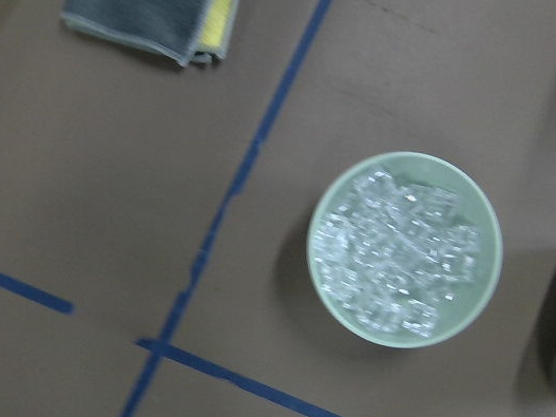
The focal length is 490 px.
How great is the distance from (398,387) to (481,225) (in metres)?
0.142

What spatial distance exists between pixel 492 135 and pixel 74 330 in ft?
1.209

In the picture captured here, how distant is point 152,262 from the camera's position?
375 mm

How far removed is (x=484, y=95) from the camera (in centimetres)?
41.3

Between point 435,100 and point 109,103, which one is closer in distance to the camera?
point 109,103

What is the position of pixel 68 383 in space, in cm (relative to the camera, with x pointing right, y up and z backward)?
(-15.7, -13.1, -36.1)

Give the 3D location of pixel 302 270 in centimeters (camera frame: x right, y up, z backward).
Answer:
(1.9, -4.9, -38.5)

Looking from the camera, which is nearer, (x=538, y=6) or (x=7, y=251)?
(x=7, y=251)

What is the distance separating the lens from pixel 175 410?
1.200 feet

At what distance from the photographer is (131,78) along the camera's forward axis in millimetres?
388

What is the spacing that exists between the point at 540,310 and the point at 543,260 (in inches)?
1.64

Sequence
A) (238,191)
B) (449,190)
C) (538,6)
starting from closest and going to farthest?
1. (449,190)
2. (238,191)
3. (538,6)

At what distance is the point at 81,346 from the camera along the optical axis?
364mm

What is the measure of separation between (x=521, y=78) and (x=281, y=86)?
8.09 inches

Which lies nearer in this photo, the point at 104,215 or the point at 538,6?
the point at 104,215

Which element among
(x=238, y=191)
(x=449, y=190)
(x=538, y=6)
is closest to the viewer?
(x=449, y=190)

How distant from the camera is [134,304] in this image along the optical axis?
37.1 centimetres

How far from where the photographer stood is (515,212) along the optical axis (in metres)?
0.405

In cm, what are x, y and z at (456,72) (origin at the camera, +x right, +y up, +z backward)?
(15.0, 11.4, -41.3)

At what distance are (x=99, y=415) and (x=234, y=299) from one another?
132 millimetres

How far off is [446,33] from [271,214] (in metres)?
0.214

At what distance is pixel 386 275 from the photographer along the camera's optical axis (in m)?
0.370

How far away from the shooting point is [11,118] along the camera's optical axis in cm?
37.6
